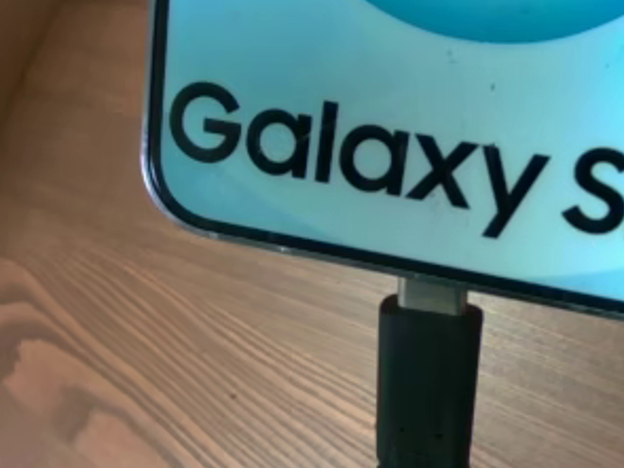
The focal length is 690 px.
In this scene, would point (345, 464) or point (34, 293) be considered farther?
point (34, 293)

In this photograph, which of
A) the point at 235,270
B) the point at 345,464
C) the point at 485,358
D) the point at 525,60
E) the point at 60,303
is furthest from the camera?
the point at 60,303

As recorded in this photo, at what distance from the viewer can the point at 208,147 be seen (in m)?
0.077

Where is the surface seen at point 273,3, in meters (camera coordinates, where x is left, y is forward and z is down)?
(0.004, 0.071, -0.023)

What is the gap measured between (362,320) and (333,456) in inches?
3.36

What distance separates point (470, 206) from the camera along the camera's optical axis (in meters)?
0.069

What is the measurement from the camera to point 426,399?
0.278ft

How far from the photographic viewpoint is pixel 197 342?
0.524m

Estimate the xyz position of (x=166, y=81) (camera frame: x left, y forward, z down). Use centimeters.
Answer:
(1.5, 7.7, -1.6)

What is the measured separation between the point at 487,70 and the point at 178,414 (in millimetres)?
482

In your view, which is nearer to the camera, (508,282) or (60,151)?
(508,282)

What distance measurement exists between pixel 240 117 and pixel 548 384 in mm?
322

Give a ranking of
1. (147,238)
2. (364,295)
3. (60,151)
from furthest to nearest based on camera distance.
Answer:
(60,151) → (147,238) → (364,295)

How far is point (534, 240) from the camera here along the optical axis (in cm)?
6.8

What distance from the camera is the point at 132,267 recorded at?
598 millimetres

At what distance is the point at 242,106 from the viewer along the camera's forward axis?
0.075m

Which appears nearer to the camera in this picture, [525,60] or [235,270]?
[525,60]

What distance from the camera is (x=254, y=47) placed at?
0.073 meters

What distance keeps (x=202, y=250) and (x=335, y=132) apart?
0.489 metres

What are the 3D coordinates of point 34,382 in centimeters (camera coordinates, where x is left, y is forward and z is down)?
(23.5, 63.0, 12.8)

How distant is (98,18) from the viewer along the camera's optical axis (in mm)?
767

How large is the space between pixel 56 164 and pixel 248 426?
38.1 cm

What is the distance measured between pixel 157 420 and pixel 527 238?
0.494m
